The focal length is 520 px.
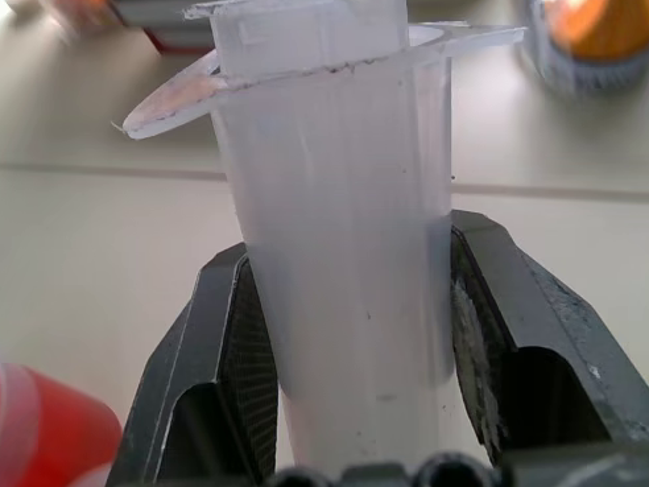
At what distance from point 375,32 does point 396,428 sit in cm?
6.2

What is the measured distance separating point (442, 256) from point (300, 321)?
2.4 centimetres

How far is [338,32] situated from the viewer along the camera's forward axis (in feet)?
0.208

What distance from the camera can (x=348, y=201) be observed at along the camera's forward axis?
0.231 ft

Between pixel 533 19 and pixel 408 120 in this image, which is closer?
pixel 408 120

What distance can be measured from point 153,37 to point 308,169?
0.399 meters

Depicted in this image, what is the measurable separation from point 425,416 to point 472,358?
2.1 cm

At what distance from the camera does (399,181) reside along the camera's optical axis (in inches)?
2.78

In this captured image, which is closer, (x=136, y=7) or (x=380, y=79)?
(x=380, y=79)

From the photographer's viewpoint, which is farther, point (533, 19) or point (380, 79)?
point (533, 19)

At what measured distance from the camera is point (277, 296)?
0.079 meters

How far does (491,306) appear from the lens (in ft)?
0.218

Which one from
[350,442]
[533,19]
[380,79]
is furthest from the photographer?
[533,19]

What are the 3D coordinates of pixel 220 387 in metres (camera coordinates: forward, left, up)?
(0.061, 0.012, -0.017)

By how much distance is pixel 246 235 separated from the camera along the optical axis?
7.8 cm

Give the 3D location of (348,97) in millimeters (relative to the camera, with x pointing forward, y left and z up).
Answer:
(65, -3, 18)

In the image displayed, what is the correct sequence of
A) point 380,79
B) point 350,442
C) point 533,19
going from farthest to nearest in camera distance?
1. point 533,19
2. point 350,442
3. point 380,79

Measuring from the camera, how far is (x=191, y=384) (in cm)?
6.0

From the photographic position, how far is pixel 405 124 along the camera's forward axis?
0.068 m

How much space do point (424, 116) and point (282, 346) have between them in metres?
0.041

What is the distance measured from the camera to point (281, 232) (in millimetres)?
74

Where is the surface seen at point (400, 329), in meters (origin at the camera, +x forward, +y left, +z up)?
(0.080, -0.011, -0.013)
